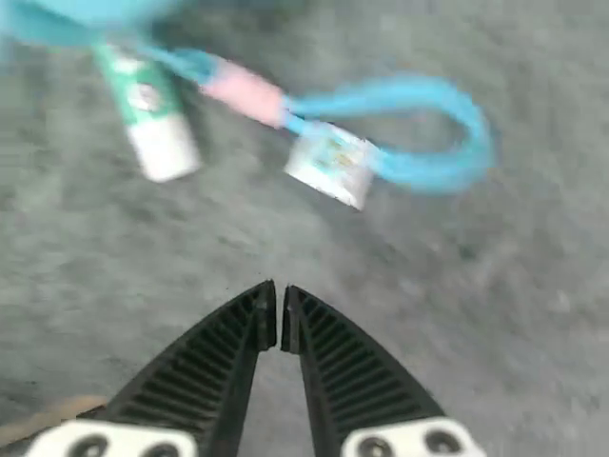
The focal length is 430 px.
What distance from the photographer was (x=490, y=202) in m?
0.20

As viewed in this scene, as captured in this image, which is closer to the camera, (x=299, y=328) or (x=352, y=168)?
(x=299, y=328)

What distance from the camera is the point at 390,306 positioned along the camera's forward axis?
7.91 inches

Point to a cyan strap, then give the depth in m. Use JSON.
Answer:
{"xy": [428, 143], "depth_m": 0.189}

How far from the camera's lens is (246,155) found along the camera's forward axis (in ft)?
0.58

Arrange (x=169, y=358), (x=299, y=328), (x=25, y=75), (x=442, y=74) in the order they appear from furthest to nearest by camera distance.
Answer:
(x=442, y=74), (x=25, y=75), (x=299, y=328), (x=169, y=358)

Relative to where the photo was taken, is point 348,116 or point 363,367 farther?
point 348,116

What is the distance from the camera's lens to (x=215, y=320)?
4.36 inches

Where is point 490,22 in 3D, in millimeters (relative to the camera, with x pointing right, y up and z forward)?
(75, 88, 183)

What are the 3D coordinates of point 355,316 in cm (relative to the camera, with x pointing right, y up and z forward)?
(1.9, -4.1, 19.9)

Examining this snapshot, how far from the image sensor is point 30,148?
0.17 m

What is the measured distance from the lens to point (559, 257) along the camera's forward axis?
0.687 ft

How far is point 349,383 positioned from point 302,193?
10.5 cm

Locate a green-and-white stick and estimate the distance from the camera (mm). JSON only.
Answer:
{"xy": [153, 125], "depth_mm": 156}

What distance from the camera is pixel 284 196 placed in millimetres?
184

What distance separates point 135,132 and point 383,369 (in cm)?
12.1

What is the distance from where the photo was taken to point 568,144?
199 mm

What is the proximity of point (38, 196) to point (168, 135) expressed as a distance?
6.1 centimetres
